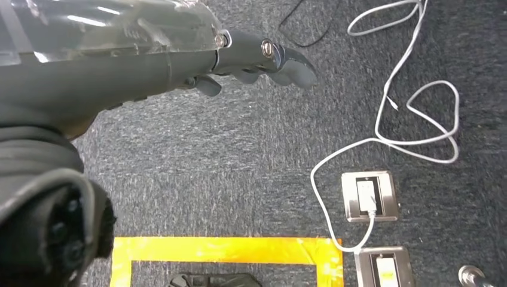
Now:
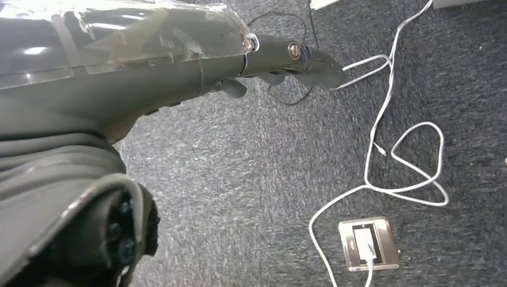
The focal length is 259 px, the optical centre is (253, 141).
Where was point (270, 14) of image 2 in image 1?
out of view
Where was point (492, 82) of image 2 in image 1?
out of view
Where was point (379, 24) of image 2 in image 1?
out of view
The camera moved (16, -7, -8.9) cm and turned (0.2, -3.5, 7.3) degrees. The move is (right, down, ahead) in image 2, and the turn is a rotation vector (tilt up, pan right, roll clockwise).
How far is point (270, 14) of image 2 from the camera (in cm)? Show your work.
Same point in image 1: out of view, so can't triangulate
Estimated depth: about 90.1 cm
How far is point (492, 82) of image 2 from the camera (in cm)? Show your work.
Same point in image 1: out of view, so can't triangulate
Estimated depth: about 67.8 cm
